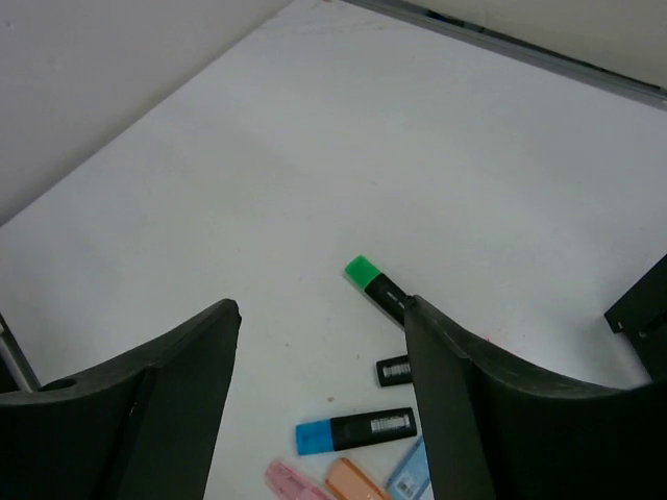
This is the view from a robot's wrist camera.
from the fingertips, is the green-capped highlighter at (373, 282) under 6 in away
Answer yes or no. No
